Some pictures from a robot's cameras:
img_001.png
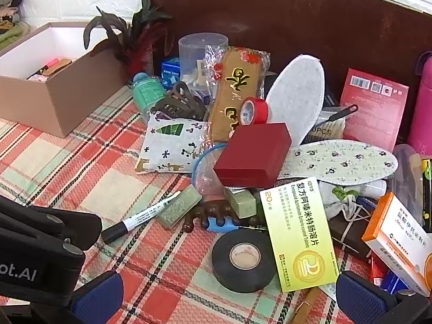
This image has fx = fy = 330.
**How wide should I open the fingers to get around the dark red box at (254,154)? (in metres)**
approx. 0.076 metres

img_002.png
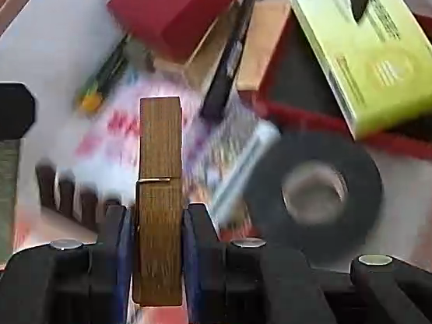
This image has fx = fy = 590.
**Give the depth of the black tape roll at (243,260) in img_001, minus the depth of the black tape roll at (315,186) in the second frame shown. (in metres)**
0.059 metres

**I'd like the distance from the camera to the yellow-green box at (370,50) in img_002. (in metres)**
approx. 0.336 metres

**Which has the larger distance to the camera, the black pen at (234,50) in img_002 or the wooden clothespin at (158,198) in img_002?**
the black pen

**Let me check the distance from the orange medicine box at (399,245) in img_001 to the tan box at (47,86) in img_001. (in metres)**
approx. 0.545 metres

